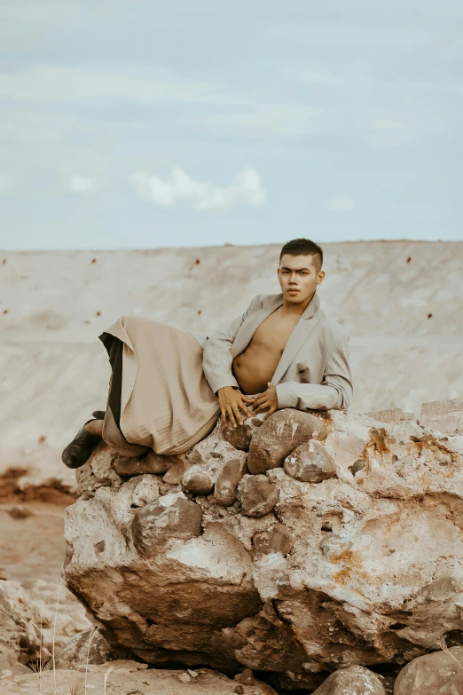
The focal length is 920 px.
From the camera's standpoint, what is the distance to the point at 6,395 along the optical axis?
1224cm

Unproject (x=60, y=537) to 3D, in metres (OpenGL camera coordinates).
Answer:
(-1.77, -1.97, -9.55)

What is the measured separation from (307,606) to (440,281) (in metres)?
8.38

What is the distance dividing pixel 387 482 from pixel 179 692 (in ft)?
4.75

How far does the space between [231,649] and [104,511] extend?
0.97 meters

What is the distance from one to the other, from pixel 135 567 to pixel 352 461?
1185 millimetres

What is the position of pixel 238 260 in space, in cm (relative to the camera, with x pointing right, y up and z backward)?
(10, 125, -1322)

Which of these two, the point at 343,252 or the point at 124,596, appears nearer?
the point at 124,596

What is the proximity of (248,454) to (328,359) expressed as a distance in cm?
65

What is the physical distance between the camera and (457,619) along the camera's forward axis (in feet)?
13.6

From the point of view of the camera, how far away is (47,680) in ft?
15.2

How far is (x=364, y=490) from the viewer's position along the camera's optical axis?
4406mm

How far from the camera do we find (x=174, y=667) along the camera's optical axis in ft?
16.4

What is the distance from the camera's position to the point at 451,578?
416cm

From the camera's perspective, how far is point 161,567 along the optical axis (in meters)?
4.43

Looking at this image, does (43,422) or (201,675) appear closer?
(201,675)

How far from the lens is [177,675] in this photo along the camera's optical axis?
4836mm

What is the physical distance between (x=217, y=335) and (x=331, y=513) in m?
1.14

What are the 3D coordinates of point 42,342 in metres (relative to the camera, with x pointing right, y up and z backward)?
(-2.65, 0.07, -12.87)

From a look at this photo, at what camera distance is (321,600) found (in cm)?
425

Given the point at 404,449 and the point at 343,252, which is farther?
the point at 343,252
